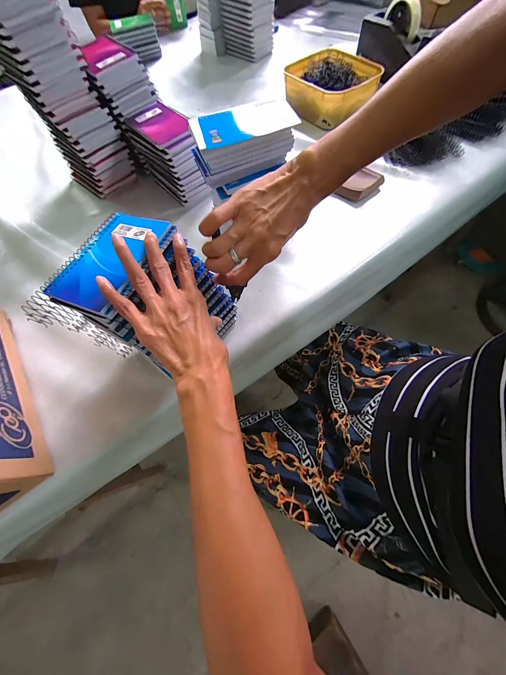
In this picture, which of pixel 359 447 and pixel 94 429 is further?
pixel 359 447

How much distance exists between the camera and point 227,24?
29.68 inches

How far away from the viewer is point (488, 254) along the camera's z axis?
4.515ft

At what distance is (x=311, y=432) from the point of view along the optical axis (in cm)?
44.6

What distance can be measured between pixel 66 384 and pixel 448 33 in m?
0.550

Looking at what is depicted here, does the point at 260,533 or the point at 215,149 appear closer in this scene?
the point at 260,533

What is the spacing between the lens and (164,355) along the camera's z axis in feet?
0.754

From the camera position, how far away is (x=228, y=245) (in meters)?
0.242

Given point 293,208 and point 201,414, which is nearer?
point 201,414

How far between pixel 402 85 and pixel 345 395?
410mm

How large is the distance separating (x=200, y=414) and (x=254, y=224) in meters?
0.182

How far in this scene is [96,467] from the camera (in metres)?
0.332

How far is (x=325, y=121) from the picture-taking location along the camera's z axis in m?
0.567

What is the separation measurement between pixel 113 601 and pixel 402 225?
5.059 ft

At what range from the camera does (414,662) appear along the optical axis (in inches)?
31.49

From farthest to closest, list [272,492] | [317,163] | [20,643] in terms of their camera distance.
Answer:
[20,643], [272,492], [317,163]

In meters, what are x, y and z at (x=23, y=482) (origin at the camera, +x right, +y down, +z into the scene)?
(-0.251, 0.158, 0.269)

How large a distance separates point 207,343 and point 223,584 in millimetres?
173

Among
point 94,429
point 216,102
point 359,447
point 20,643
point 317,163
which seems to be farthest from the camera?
point 20,643

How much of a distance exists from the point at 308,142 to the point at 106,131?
16.45 inches

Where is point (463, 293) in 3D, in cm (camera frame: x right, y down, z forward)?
(115.1, -23.9, 134.4)

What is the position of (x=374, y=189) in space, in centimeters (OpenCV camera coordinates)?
(23.5, -28.5, 47.5)

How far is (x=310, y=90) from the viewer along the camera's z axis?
54.4 centimetres
